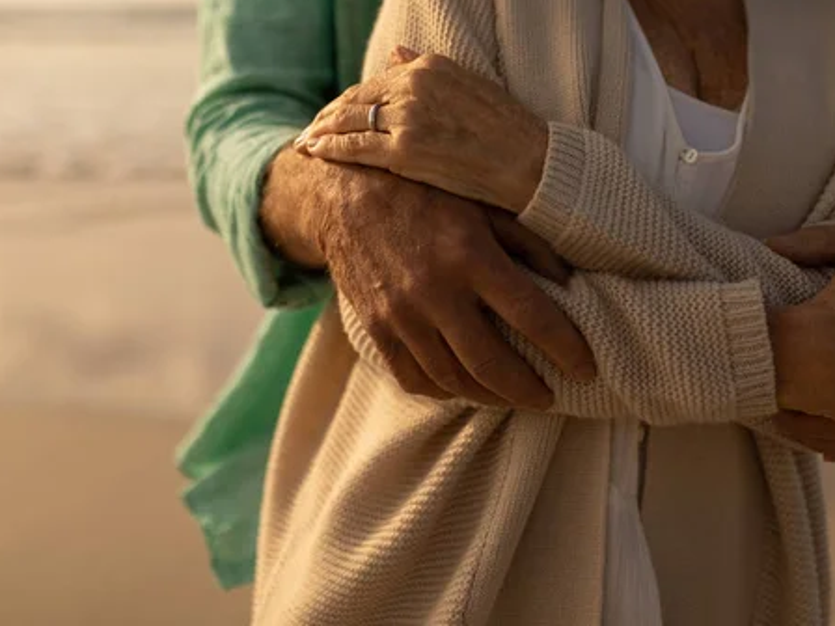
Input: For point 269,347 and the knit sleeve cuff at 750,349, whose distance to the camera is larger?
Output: point 269,347
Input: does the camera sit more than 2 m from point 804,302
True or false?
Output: False.
